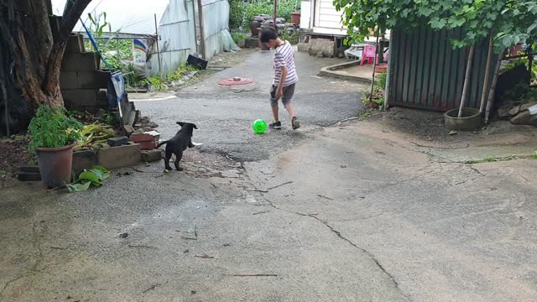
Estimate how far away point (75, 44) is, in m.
7.668
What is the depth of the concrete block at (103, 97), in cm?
786.7
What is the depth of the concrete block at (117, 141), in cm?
639.8
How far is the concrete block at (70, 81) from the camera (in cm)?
776.2
